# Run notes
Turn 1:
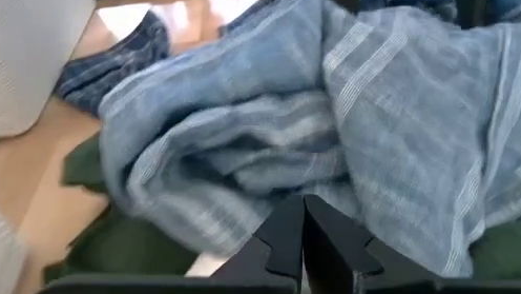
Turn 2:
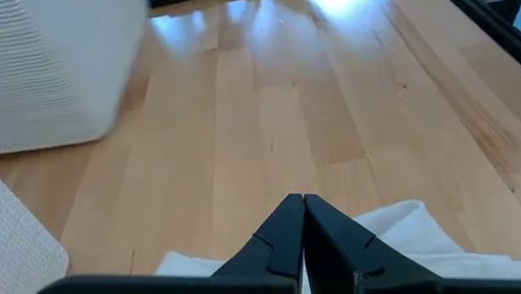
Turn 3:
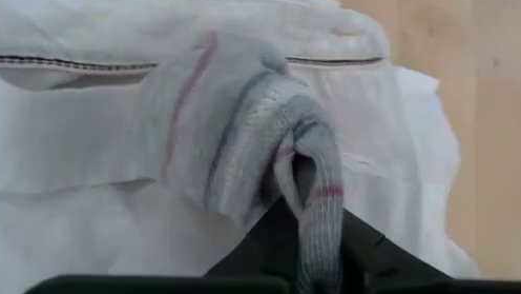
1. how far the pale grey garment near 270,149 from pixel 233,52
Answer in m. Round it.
0.05
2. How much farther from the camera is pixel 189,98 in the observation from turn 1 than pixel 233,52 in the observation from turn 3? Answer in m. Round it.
0.02
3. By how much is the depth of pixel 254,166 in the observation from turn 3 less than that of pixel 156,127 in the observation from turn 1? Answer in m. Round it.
0.05
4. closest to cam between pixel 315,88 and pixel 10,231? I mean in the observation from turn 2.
pixel 10,231
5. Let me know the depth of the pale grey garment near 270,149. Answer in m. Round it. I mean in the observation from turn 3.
0.11
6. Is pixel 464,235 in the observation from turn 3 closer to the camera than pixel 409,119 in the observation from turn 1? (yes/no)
No
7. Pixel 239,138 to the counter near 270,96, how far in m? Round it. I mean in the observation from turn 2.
0.07
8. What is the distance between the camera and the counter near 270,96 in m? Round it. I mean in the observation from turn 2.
0.40
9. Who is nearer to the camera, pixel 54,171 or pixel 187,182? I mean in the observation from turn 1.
pixel 187,182
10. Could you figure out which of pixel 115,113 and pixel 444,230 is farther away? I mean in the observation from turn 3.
pixel 444,230
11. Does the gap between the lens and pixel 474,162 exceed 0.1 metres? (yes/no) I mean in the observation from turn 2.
Yes
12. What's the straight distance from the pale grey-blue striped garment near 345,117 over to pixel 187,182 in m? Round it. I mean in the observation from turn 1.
0.08
